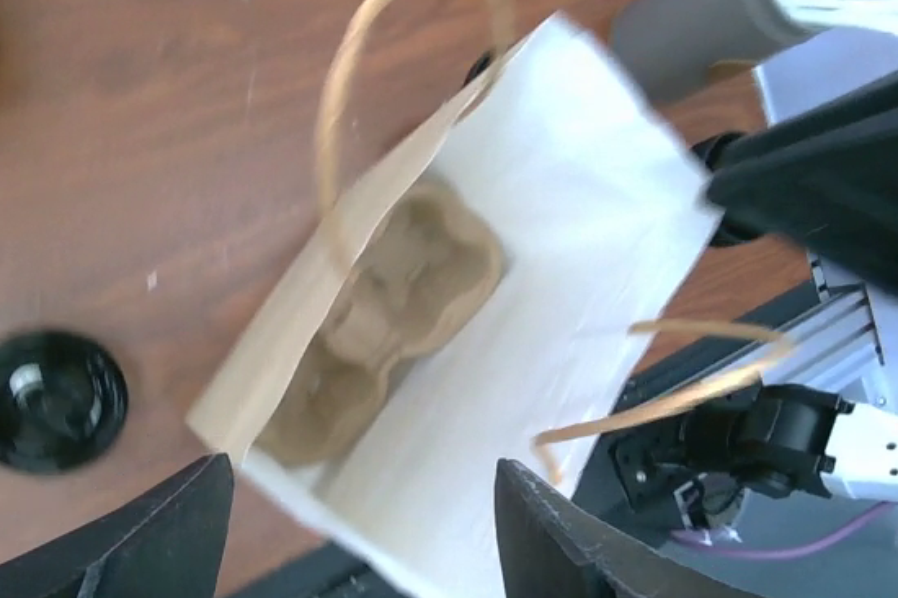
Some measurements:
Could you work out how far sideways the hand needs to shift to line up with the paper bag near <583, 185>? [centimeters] 10.7 cm right
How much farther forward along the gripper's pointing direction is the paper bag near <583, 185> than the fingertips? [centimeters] 20.5 cm
